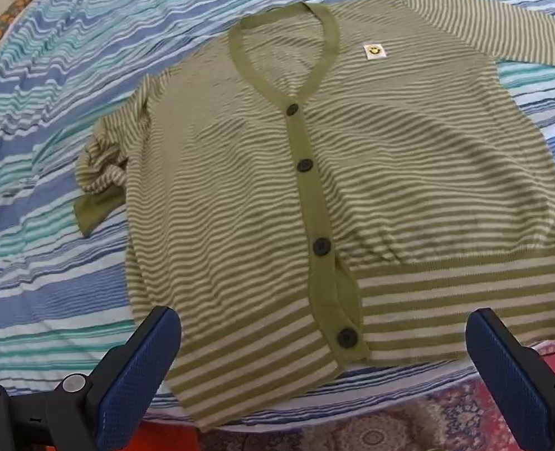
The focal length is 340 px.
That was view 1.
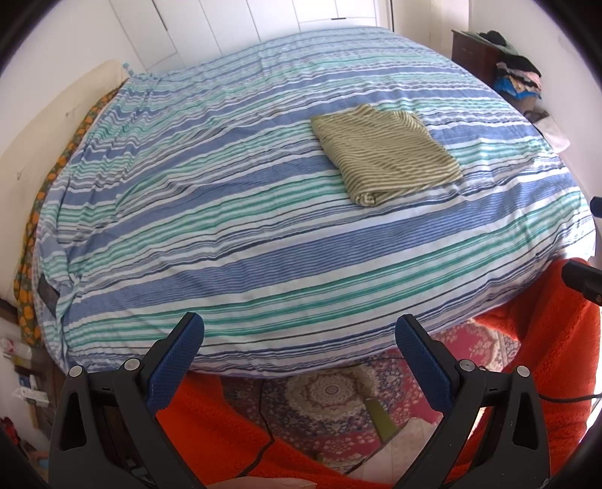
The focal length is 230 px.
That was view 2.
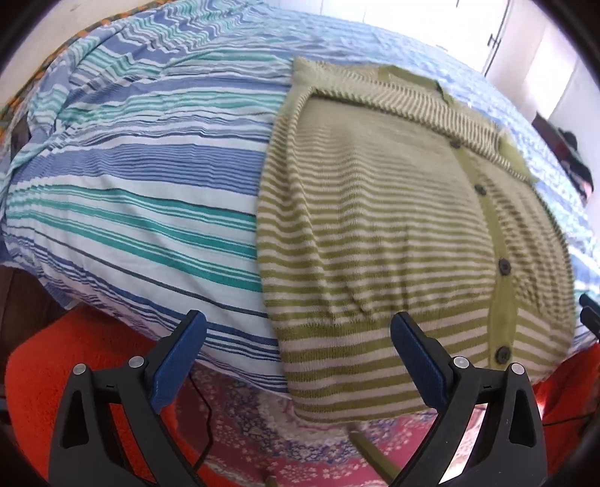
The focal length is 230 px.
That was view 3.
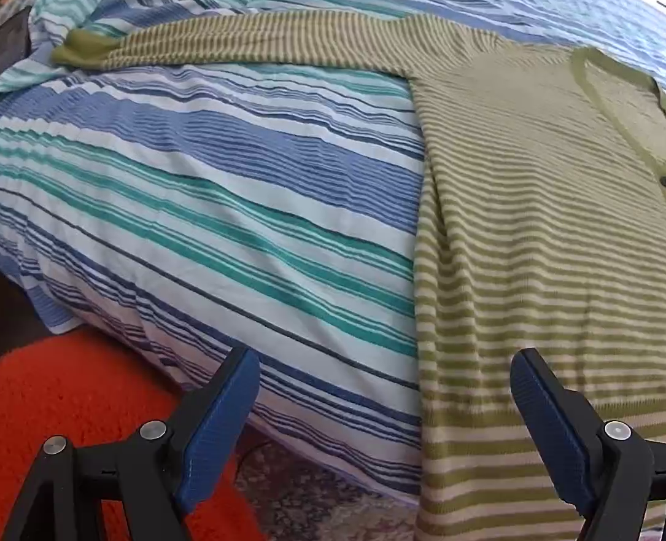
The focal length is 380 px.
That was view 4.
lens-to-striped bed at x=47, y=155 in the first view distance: 52 cm
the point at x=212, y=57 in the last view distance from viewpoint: 31 cm
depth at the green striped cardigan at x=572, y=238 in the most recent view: 19 cm
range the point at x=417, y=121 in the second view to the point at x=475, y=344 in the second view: 71 cm
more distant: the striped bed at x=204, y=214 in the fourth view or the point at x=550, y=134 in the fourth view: The point at x=550, y=134 in the fourth view
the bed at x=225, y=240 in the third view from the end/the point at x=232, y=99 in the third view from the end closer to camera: The bed at x=225, y=240 in the third view from the end
